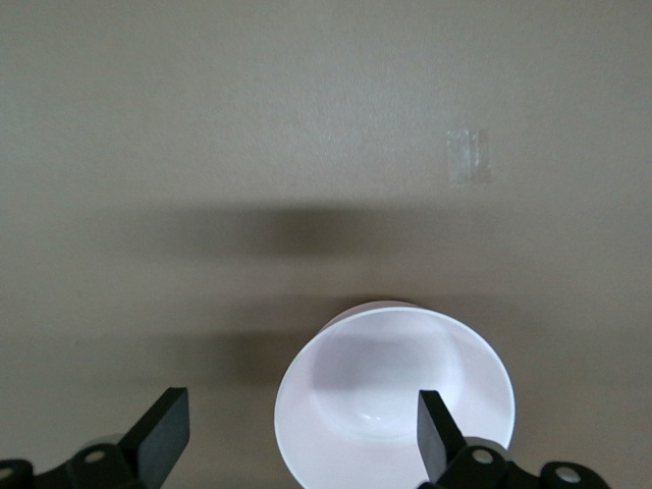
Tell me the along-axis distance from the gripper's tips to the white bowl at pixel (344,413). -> Roughly 0.065 m ahead of the tips.
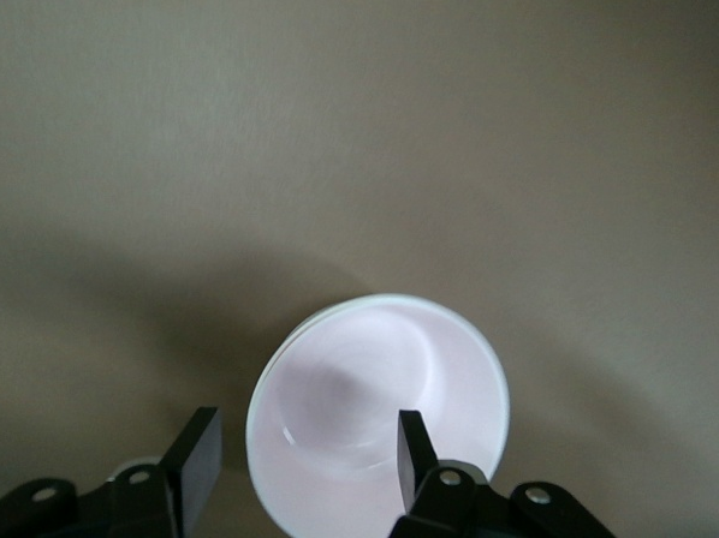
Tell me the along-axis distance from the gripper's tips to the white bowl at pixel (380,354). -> Roughly 0.075 m ahead of the tips.
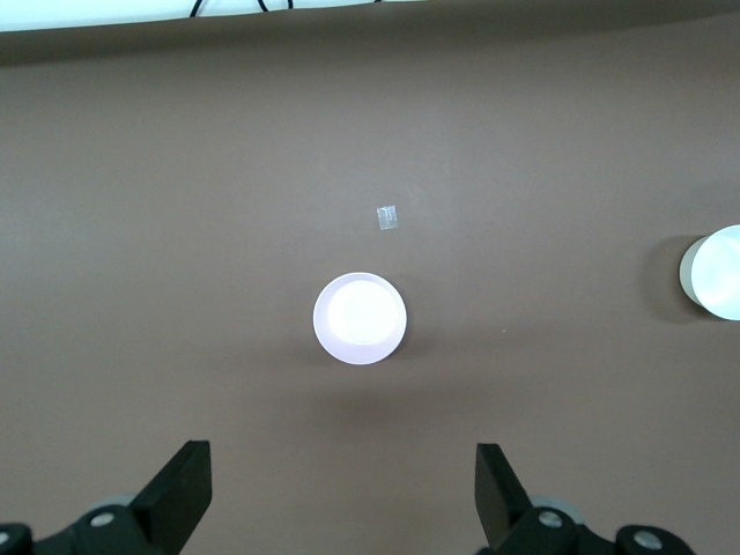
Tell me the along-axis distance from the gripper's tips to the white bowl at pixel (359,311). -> Roughly 0.448 m ahead of the tips.
